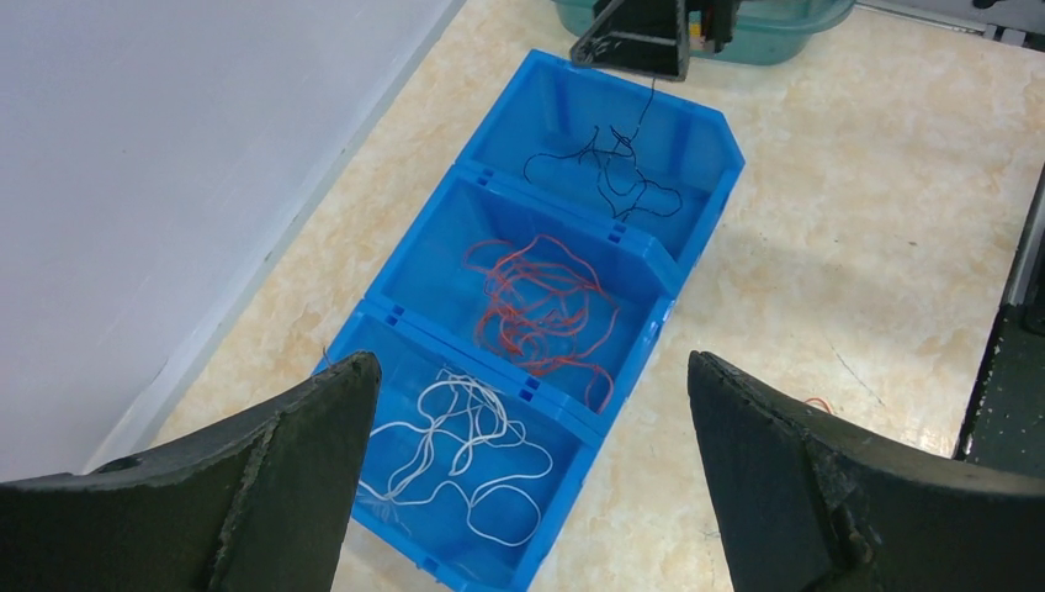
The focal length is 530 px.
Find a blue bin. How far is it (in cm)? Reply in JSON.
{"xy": [563, 105], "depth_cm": 58.4}
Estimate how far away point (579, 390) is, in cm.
52.2
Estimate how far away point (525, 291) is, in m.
0.567
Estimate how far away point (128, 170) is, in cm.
47.9
